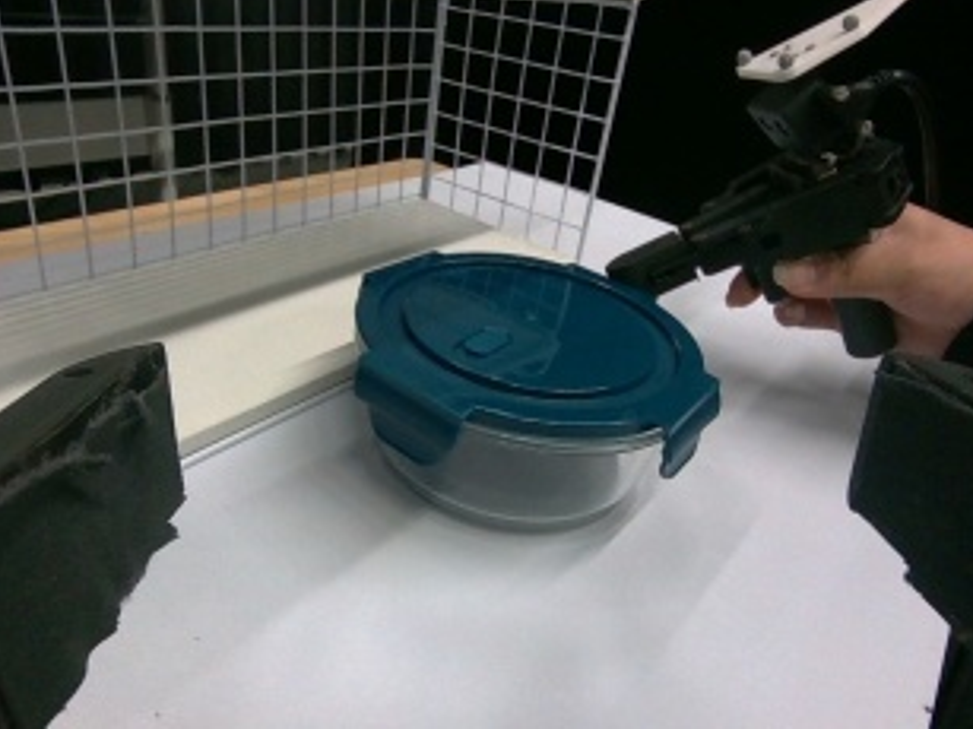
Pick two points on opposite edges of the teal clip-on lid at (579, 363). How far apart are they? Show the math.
Real size ≈ 13.4 cm
Edges: (363, 353), (702, 370)
Size in pixels = √((702 − 363)² + (370 − 353)²) = 339 px
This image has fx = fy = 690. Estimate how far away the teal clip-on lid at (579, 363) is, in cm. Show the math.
Distance = focal length × real size ÷ size in pixels = 690 × 13.4 ÷ 339 = 27.3 cm
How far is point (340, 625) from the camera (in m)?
0.231
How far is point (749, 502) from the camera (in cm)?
31.6
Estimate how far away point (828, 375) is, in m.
0.436
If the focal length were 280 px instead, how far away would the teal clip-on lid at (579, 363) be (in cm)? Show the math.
Distance = focal length × real size ÷ size in pixels = 280 × 13.4 ÷ 339 = 11.1 cm
